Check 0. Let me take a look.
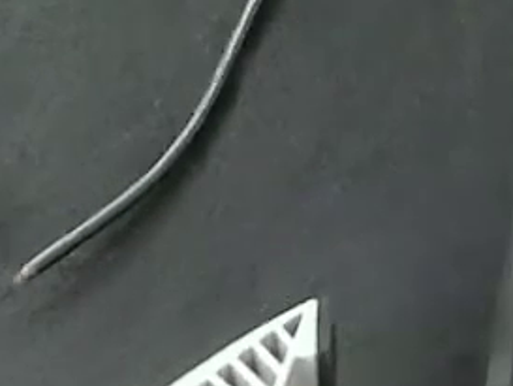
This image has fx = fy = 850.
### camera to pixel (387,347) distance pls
Approximately 170 mm.

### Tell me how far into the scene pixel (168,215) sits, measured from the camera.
Approximately 187 mm.

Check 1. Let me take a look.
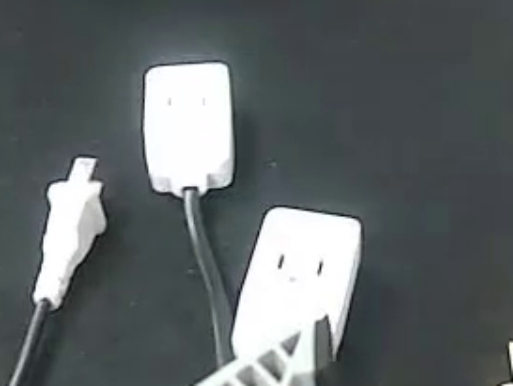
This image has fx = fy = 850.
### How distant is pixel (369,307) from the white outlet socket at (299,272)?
Approximately 28 mm.

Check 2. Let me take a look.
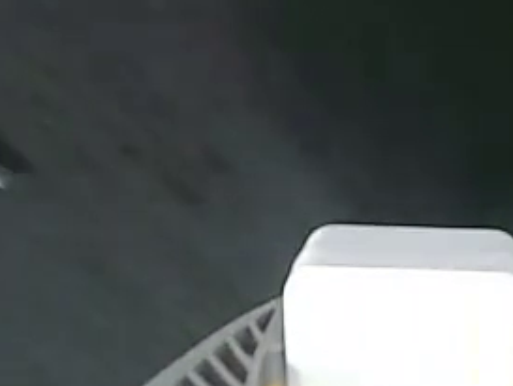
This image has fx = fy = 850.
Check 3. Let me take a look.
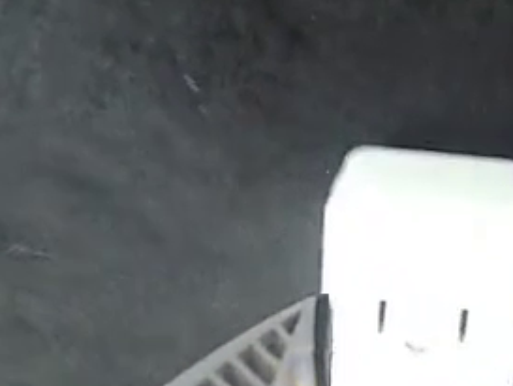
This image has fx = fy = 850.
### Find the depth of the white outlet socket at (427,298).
Approximately 117 mm.

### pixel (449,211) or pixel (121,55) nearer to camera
Pixel (449,211).

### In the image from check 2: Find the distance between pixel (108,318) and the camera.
Approximately 171 mm.

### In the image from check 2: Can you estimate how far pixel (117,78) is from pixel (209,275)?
Approximately 40 mm.

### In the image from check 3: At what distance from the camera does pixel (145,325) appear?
Approximately 165 mm.

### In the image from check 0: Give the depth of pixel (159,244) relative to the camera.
Approximately 185 mm.

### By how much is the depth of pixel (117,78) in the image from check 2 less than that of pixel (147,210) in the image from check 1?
149 mm.

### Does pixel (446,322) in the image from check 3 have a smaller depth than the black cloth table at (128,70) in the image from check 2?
Yes.

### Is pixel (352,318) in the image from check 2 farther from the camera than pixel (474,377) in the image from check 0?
No.

